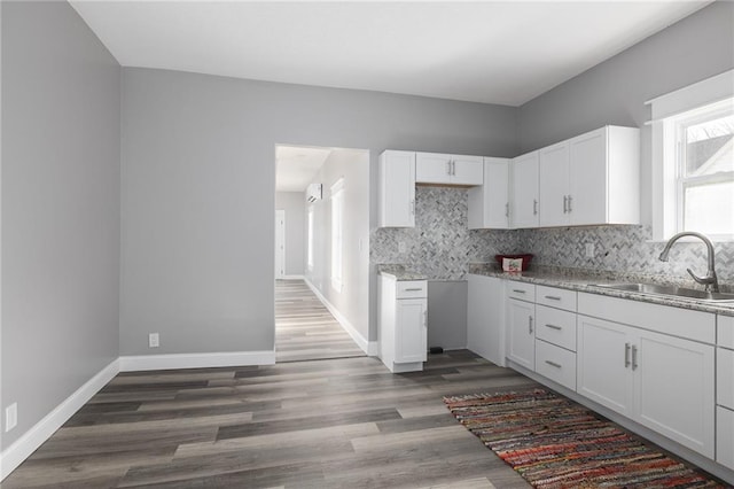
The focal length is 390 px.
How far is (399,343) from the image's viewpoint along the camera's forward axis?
354cm

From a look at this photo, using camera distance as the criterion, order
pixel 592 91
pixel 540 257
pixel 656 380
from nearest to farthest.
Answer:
pixel 656 380 < pixel 592 91 < pixel 540 257

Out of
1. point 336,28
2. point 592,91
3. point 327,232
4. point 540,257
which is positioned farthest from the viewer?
point 327,232

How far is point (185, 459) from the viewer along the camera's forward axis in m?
2.14

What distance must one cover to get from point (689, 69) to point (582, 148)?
80cm

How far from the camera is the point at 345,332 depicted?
515 cm

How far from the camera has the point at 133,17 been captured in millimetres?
2760

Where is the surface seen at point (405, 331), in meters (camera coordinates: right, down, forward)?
(0.35, 0.79, 3.56)

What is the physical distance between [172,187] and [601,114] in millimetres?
3846

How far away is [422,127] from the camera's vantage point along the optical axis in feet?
13.8

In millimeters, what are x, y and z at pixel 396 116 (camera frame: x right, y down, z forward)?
(308, -1346, 4121)

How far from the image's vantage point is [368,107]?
4.05m

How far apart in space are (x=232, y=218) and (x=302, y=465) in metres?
2.36

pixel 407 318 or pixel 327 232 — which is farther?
pixel 327 232

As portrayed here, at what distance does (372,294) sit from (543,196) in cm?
191

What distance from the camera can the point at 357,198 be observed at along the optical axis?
4.65 metres

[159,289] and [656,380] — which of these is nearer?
[656,380]

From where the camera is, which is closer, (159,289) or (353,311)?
(159,289)

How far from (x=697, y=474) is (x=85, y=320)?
391 centimetres

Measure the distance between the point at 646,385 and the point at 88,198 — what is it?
12.8 feet

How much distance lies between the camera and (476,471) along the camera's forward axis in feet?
6.77

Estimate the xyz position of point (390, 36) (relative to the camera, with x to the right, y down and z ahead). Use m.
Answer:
(0.18, -1.58, 2.97)

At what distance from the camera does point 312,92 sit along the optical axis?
3.92 metres
